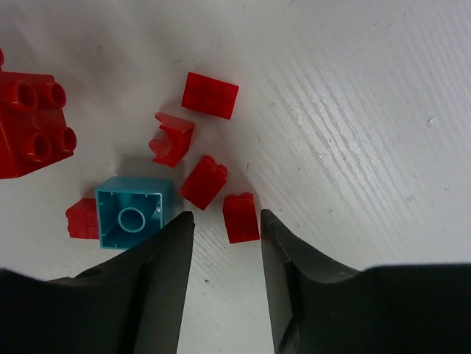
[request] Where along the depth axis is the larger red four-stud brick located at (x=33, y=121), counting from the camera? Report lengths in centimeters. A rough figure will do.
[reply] 9 centimeters
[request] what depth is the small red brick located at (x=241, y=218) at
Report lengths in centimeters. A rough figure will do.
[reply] 15 centimeters
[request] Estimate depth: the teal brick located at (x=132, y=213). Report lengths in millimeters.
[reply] 142 millimeters
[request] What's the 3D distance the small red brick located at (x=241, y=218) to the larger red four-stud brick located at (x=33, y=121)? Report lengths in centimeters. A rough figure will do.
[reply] 9 centimeters
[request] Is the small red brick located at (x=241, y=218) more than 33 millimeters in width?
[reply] no
